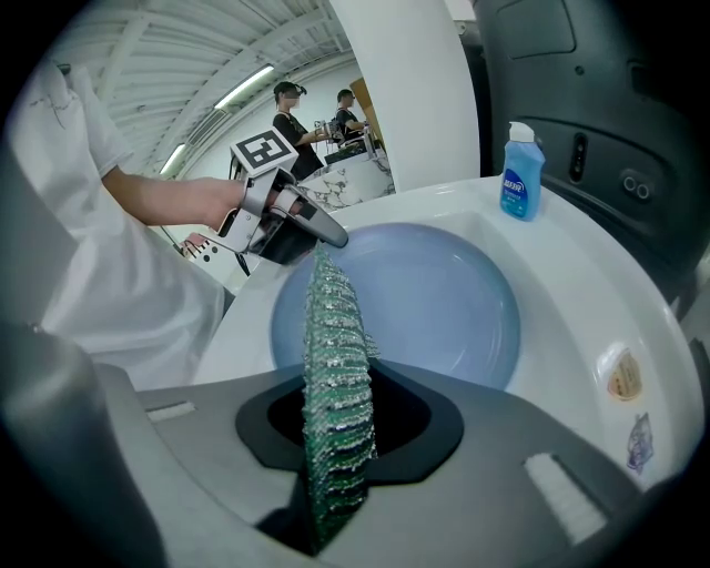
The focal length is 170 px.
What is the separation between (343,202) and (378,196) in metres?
0.168

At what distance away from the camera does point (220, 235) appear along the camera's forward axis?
0.508 feet

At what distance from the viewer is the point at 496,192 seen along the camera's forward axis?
0.197 m

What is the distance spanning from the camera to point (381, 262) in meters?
0.212

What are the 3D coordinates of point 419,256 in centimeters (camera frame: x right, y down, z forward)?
(7.6, -2.6, 19.6)

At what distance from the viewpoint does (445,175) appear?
0.381 meters

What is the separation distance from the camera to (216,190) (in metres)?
0.149

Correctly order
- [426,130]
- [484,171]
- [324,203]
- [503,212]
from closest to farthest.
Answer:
[503,212], [426,130], [484,171], [324,203]

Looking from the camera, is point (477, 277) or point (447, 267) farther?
point (447, 267)

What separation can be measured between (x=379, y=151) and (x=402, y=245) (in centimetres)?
80.9

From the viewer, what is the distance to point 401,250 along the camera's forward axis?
0.212 m

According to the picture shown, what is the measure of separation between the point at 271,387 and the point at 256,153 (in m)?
0.224

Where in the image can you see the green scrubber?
(333,355)

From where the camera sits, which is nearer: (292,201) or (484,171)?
(292,201)

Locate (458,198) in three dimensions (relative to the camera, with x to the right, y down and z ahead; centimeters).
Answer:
(15.5, -12.2, 21.9)

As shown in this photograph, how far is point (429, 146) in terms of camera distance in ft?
1.102

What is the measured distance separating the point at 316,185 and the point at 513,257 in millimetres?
772

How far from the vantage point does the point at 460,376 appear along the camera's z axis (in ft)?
0.370
